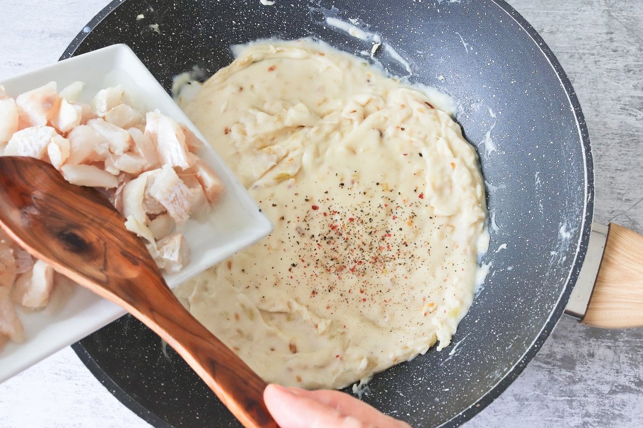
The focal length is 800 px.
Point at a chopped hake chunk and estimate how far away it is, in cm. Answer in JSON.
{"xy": [171, 193], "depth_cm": 37.3}
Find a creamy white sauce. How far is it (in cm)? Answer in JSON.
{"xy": [338, 218], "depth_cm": 46.9}
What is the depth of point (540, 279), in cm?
43.2
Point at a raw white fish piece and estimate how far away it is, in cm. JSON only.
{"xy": [167, 139], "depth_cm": 38.4}
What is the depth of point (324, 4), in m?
0.501
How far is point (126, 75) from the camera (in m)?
0.426
